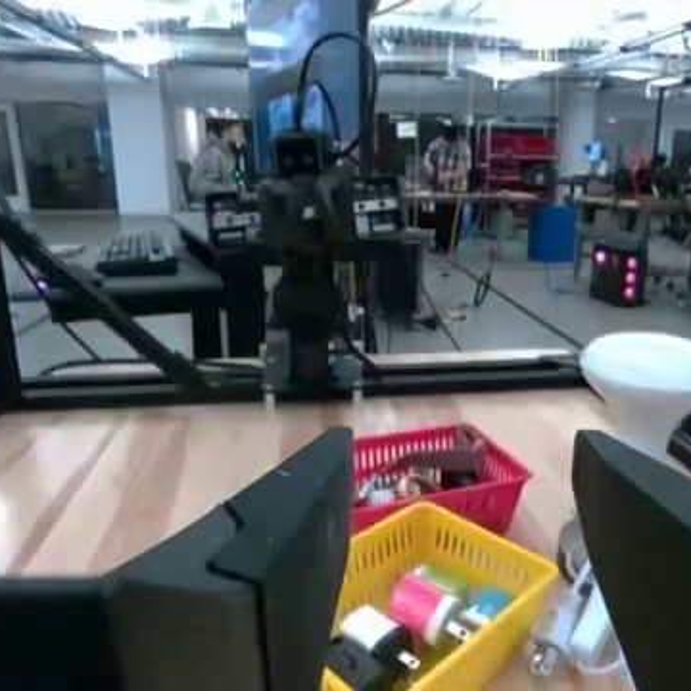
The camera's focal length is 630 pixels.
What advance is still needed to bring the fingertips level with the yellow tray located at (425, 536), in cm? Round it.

roughly 27cm

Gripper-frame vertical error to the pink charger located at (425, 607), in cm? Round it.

21cm down

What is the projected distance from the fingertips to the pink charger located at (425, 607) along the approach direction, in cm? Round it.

roughly 19cm

